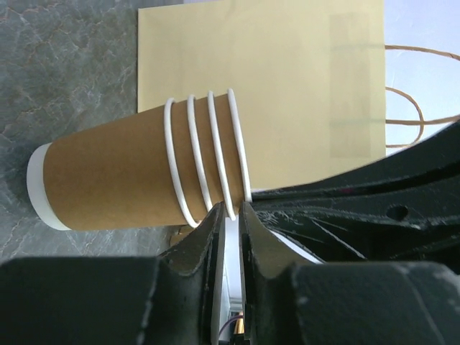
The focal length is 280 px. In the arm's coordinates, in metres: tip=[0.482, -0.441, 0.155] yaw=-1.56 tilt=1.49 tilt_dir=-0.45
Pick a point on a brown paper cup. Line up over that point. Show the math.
Brown paper cup: pixel (103, 176)
Going straight down, the gripper lands at: (230, 208)
Offset right in the image ≈ 0.003 m
Offset up in the image ≈ 0.021 m
Image right, in the arm's axes = (cos(yaw), sin(yaw)) = (cos(-1.56), sin(-1.56)) = (0.011, -1.000)
Image up, in the arm's axes = (-sin(yaw), cos(yaw)) = (1.000, 0.011)
Move = offset right · image right + offset up · image up = 0.003 · (0.011, -1.000) + 0.021 · (1.000, 0.011) = (0.021, -0.003) m
Goal = tip + move = (0.482, -0.441) + (0.021, -0.003) = (0.503, -0.444) m
Length of the move = √(0.021² + (-0.003)²) = 0.021 m
Lined up already (within 0.02 m)? 0.021 ≥ 0.02, so no
